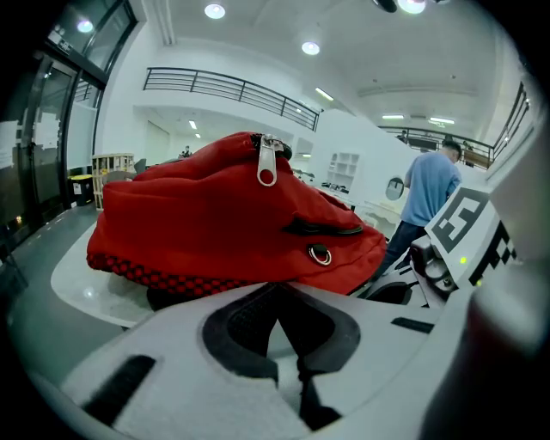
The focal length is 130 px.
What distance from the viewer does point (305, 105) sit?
3719 millimetres

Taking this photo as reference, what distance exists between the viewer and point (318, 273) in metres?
0.12

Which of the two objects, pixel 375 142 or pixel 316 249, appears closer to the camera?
pixel 316 249

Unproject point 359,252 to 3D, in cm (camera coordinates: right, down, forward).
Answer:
(12.7, 4.9, 17.3)

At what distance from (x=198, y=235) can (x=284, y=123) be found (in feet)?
15.69

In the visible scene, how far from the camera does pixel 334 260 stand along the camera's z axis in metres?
0.15

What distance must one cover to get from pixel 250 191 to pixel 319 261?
0.346 feet

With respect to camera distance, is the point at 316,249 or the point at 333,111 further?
the point at 333,111

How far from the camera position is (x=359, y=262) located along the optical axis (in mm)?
153

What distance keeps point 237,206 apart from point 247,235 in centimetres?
2.3

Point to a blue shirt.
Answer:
[430,185]

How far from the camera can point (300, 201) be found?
111mm

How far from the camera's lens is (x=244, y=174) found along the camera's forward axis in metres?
0.07

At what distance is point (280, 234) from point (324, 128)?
5.12 meters

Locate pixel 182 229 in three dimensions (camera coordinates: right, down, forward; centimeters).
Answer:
(-5.5, 0.5, 6.8)

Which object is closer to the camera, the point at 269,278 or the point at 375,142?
the point at 269,278

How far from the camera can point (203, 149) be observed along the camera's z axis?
0.08 meters

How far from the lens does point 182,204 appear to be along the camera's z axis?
6.5cm
